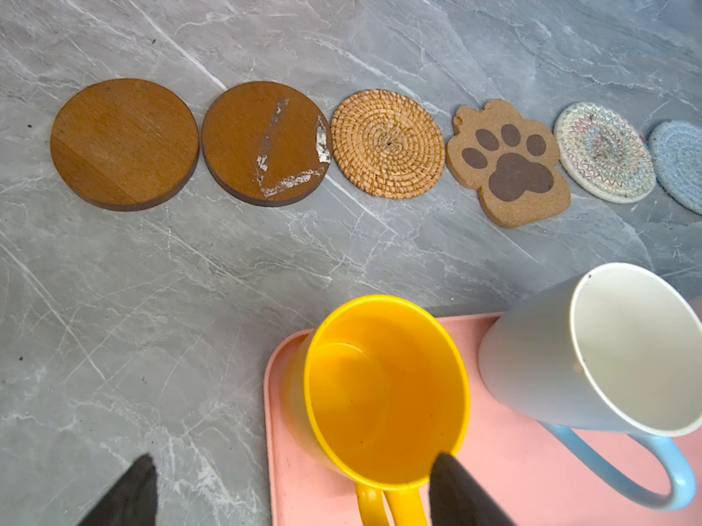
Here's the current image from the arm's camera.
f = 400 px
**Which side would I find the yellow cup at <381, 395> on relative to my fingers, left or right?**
Right.

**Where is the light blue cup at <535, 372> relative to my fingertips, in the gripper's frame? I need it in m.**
Right 0.143 m; down 0.076 m; forward 0.116 m.

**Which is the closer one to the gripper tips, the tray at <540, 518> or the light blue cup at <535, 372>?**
The light blue cup.

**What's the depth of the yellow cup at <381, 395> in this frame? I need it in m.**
0.268 m.

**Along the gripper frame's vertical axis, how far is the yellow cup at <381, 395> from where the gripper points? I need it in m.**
Down 0.114 m.

